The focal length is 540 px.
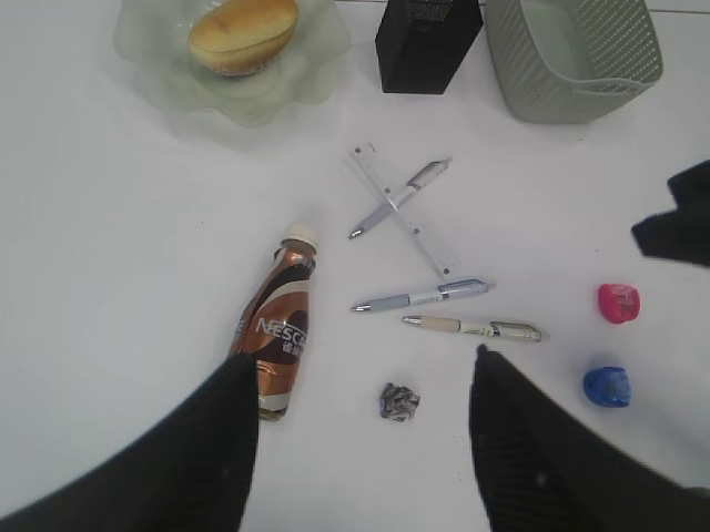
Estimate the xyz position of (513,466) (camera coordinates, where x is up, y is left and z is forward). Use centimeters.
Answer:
(-3.7, -2.7, 9.4)

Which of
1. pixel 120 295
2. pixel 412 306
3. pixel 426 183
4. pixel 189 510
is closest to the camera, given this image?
pixel 189 510

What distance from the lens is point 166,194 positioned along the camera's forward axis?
50.8 cm

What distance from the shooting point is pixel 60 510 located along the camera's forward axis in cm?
6.5

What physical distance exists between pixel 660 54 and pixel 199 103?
474 mm

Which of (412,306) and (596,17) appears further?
(596,17)

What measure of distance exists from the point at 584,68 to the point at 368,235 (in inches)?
14.18

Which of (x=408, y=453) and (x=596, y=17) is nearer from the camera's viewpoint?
(x=408, y=453)

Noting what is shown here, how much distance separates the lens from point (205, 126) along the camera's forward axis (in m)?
0.540

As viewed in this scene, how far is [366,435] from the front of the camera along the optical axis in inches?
18.61

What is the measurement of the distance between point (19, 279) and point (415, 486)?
0.373 m

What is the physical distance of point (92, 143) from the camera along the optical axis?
509 millimetres

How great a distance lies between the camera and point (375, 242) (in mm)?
537

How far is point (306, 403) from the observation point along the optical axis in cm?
47.0

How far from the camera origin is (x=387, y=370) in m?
0.496

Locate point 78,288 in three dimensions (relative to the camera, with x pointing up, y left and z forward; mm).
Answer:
(-34, 234, 463)

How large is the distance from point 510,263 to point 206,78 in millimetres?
363
